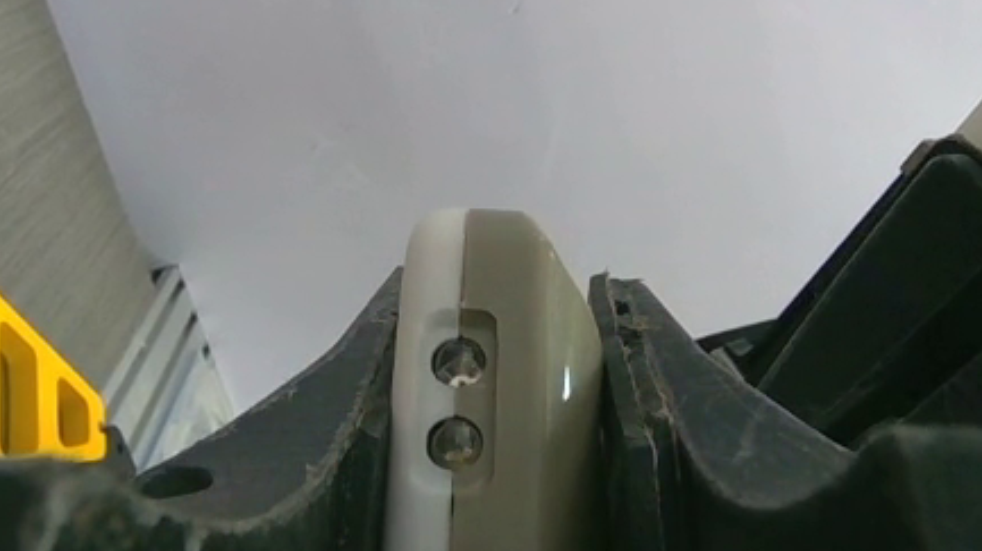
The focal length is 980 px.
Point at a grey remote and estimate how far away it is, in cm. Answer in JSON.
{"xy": [484, 502], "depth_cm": 8.7}
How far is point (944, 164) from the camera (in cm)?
20.2
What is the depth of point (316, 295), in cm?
78.2
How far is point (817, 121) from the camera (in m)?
0.795
